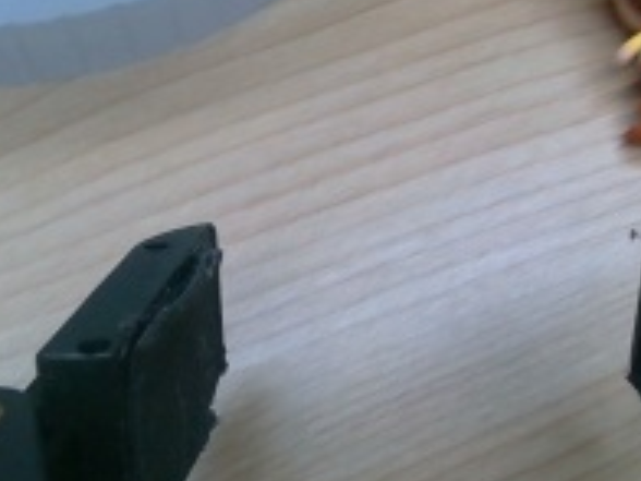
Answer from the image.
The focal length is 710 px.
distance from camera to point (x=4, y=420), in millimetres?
66 millimetres, roughly.
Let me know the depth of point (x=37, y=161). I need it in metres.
Looks like 0.140 metres.
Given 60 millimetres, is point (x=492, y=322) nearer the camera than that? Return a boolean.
false
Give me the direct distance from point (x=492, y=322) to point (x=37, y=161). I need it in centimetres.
I get 9.1 centimetres.
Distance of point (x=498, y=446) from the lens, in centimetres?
11.0 centimetres or so.
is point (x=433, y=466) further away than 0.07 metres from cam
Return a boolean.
true
